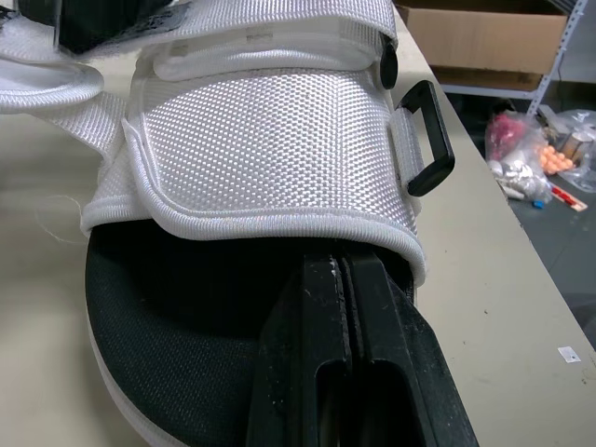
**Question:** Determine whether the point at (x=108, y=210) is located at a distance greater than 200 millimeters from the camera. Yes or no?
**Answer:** No.

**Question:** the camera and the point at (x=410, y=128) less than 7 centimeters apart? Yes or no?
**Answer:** No.

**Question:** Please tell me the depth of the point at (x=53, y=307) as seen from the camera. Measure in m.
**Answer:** 0.12

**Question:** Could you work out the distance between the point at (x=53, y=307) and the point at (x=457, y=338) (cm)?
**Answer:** 14

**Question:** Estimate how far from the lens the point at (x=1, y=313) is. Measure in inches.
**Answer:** 5

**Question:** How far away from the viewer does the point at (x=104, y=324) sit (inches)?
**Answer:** 4

